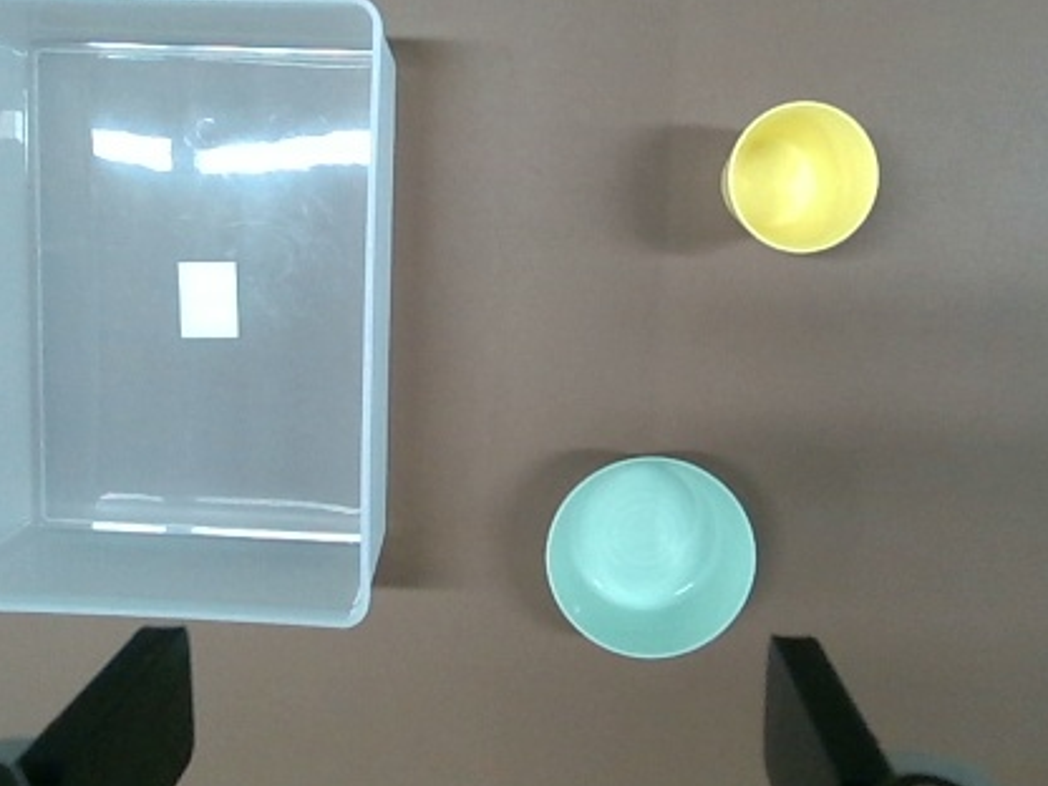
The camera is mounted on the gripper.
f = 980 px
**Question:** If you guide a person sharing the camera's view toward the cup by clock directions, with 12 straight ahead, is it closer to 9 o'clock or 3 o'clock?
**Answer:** 3 o'clock

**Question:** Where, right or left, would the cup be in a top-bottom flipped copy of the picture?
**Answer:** right

